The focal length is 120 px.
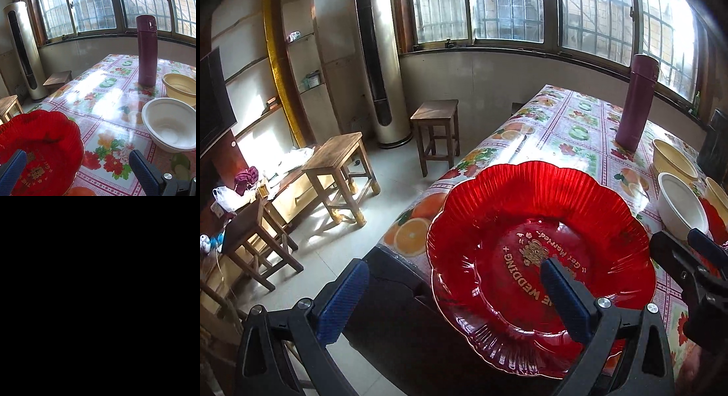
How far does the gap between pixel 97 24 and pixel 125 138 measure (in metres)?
1.657

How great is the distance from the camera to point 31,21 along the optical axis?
1.522m

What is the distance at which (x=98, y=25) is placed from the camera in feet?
4.842

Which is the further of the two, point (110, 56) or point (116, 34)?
point (116, 34)

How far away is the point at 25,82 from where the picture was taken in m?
1.721

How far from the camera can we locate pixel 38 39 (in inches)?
67.57

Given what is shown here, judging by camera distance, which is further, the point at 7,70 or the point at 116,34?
the point at 7,70

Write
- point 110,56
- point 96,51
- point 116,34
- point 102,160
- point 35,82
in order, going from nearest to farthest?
1. point 102,160
2. point 110,56
3. point 116,34
4. point 96,51
5. point 35,82

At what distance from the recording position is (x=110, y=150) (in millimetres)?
191

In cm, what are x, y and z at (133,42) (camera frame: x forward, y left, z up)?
(122.7, -40.7, 61.2)

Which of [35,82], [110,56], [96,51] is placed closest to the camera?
[110,56]

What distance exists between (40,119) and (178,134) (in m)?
0.282

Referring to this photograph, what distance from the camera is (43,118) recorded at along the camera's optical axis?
225 millimetres

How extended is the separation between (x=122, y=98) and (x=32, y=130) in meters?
0.235

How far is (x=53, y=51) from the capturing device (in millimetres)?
1727

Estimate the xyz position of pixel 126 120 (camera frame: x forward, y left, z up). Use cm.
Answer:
(25.2, -6.1, -4.7)

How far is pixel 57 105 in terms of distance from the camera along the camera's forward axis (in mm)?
315

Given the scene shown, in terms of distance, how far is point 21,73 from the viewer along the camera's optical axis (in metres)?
1.664

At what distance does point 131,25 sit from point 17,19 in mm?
1520

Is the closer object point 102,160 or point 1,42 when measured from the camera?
point 102,160

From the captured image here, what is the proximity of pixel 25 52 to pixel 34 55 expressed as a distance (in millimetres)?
156

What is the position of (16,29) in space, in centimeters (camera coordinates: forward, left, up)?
(126.3, 108.0, 103.9)

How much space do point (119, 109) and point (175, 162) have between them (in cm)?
17.3
